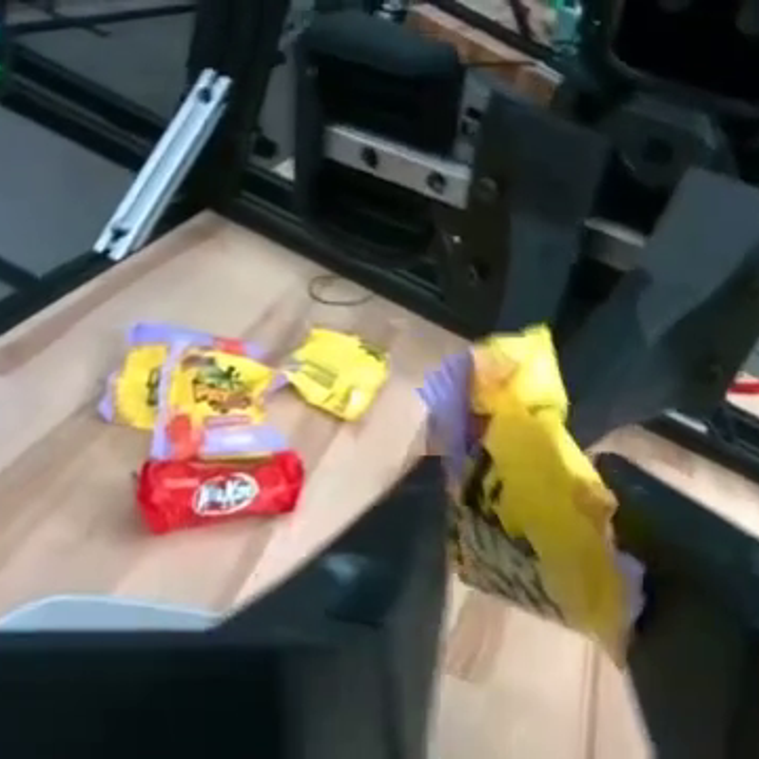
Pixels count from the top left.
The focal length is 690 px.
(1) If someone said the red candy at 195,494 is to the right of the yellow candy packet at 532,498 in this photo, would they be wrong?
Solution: Yes
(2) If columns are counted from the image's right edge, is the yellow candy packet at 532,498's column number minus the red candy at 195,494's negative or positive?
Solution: Negative
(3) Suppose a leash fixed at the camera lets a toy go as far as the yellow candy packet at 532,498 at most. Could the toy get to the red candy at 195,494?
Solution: No
